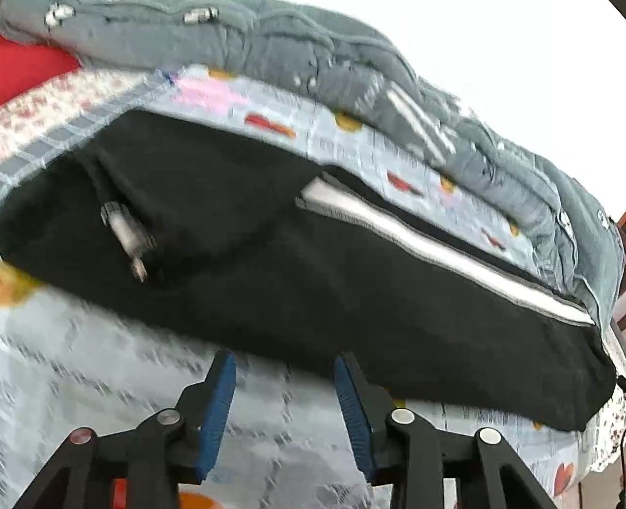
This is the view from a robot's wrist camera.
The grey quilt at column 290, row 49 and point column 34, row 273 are 55.3 cm apart.
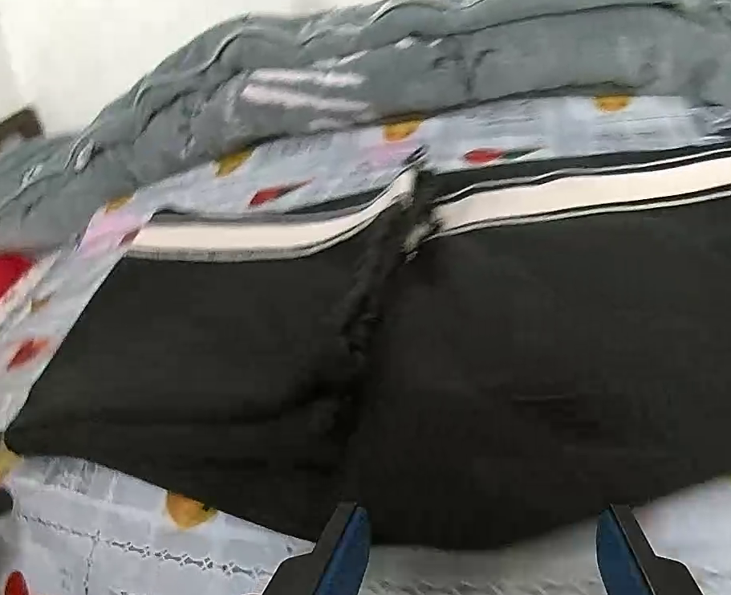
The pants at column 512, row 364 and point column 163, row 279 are 27.8 cm apart.
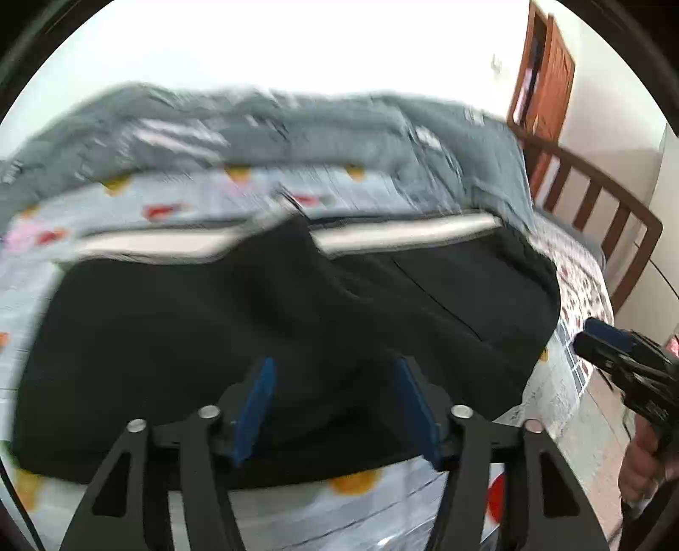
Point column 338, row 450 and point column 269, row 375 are 6.5 cm apart.
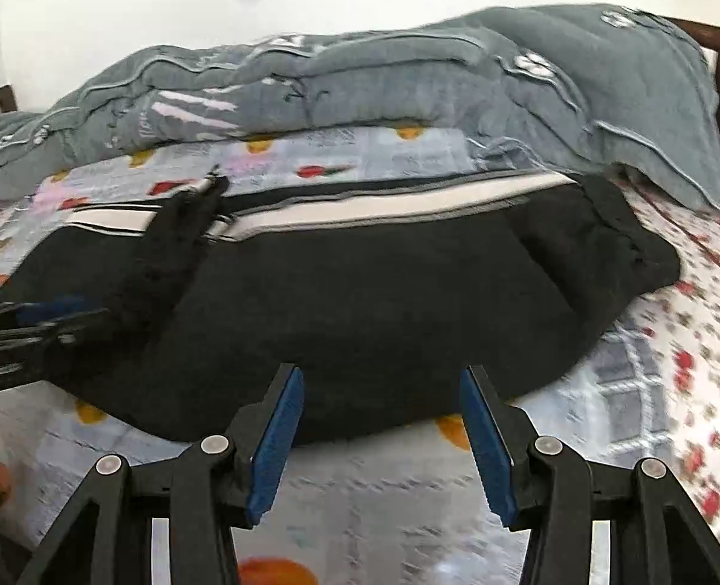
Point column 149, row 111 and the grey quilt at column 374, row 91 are 40.2 cm apart.
